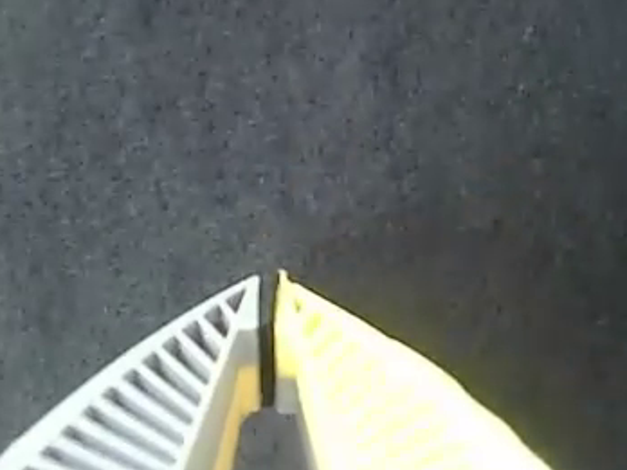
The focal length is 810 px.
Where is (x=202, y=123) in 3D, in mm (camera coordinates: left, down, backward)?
(21, -21, -153)

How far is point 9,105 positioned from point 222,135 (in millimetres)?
46

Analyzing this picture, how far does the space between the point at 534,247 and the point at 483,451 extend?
2.07 inches

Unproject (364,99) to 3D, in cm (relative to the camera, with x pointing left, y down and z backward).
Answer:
(-0.9, -2.5, -14.6)

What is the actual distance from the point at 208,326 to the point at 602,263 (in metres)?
0.066

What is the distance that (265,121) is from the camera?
15.0 centimetres

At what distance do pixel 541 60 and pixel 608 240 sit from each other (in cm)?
3.3

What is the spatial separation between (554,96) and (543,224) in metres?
0.022

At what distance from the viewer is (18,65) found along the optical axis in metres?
0.163

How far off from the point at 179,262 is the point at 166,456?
63mm

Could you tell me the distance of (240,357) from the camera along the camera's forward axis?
116 mm

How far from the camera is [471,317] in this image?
0.459 feet

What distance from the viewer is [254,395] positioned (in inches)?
4.72

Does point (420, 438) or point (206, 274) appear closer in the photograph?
point (420, 438)

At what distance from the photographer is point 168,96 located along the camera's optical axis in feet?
0.509

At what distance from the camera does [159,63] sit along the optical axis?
156mm

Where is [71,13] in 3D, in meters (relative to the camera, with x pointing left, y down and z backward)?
(0.048, -0.044, -0.161)

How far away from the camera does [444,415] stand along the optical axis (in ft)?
0.327

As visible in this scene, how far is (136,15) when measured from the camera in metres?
0.158

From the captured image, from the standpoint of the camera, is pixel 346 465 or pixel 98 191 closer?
pixel 346 465

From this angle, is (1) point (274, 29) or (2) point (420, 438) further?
(1) point (274, 29)
